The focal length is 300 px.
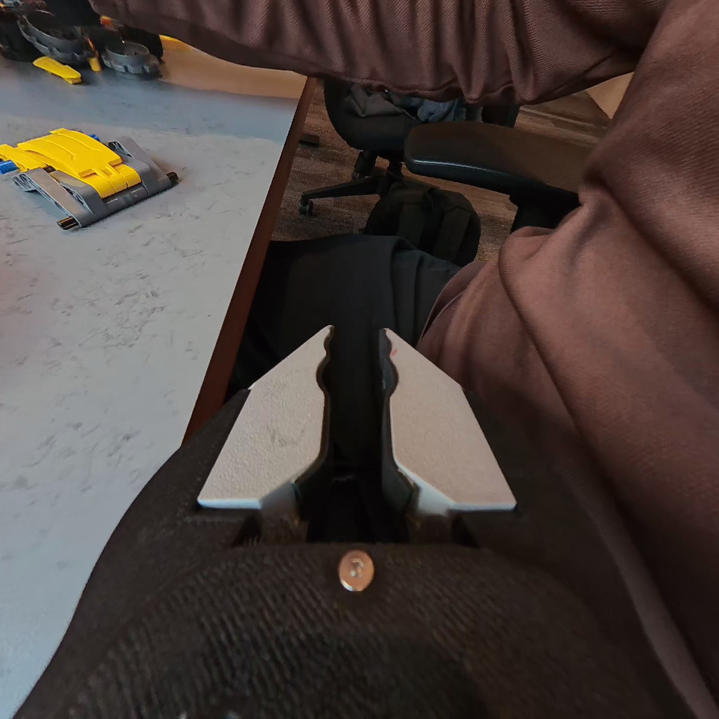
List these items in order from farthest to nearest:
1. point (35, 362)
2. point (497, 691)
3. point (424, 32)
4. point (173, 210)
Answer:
point (424, 32), point (173, 210), point (35, 362), point (497, 691)

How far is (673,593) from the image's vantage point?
92mm

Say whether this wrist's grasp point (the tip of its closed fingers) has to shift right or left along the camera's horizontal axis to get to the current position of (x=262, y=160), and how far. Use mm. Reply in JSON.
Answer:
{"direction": "left", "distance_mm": 70}

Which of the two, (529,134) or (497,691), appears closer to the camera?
(497,691)

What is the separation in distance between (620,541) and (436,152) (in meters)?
0.303

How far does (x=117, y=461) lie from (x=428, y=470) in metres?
0.107

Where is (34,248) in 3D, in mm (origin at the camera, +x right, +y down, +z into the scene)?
(-157, -54, 146)

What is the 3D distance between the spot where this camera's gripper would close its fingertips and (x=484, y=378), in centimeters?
6.9

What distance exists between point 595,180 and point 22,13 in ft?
1.490

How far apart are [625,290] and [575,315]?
1.9 centimetres

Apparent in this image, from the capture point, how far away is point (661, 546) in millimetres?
93

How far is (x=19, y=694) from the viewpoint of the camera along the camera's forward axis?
7.5 centimetres

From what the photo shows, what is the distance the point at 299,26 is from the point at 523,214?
24.0cm

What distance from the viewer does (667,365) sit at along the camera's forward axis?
0.102 meters

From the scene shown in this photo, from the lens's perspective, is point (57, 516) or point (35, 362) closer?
point (57, 516)

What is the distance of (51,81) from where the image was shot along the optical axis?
0.744ft

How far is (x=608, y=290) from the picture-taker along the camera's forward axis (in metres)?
0.124

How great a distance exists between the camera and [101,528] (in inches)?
3.74

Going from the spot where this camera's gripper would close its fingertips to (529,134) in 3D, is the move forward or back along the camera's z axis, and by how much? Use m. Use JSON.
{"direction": "forward", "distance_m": 0.156}

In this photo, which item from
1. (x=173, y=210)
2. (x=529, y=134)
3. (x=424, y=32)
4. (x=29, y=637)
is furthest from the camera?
(x=529, y=134)

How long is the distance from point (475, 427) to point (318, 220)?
1347 mm

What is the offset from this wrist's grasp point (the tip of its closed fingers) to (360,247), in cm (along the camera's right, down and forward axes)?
(0.1, -10.2, 16.1)

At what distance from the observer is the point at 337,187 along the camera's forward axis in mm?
1174

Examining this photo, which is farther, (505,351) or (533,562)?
(505,351)

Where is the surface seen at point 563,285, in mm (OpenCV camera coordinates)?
(93, -34, 138)

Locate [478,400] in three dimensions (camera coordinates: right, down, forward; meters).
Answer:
(0.036, 0.012, 0.090)

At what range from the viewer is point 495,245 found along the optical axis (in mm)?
1382
